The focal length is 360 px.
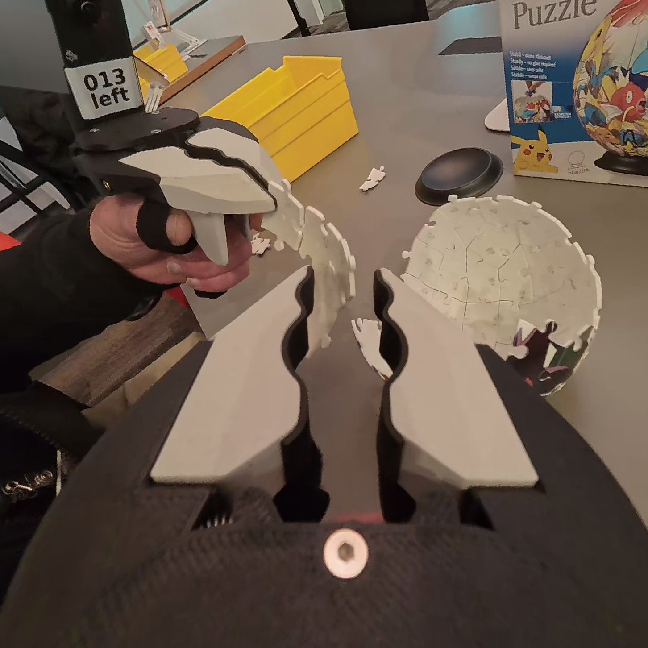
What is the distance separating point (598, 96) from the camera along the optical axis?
237 mm

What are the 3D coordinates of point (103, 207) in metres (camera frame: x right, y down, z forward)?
(-0.137, -0.074, 0.231)

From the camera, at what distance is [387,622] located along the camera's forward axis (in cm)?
4.5

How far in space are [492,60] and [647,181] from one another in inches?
14.33

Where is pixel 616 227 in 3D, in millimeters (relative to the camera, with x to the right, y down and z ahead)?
(223, -74, 255)

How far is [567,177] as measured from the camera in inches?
11.76

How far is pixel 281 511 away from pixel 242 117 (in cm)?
63.6

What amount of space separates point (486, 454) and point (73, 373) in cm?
227.5

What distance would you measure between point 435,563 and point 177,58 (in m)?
2.038

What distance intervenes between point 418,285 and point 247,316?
179mm

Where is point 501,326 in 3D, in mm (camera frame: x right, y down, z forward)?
(128, 1, 249)

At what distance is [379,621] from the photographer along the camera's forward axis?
45mm

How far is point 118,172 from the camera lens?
0.596ft

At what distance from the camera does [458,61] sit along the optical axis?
53.8cm

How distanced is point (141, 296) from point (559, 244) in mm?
310

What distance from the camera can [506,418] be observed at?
7.3 centimetres

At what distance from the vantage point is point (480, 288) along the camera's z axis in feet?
0.834

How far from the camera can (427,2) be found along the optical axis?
3.061 metres
